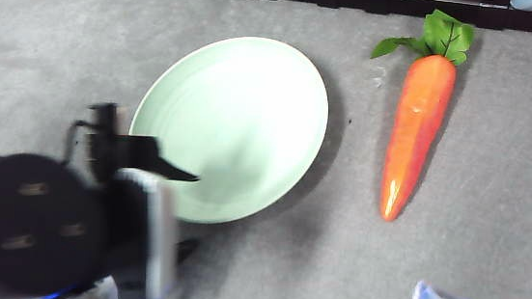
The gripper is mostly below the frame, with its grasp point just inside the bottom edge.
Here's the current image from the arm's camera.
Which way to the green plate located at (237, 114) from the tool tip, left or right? The green plate located at (237, 114)? left.
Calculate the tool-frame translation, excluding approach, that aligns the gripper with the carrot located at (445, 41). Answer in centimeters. Shift 14.9 centimeters to the right and 7.1 centimeters up.
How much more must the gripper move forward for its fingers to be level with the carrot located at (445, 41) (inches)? About 11.0 inches along the axis.
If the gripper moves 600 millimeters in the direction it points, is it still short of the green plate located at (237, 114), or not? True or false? False
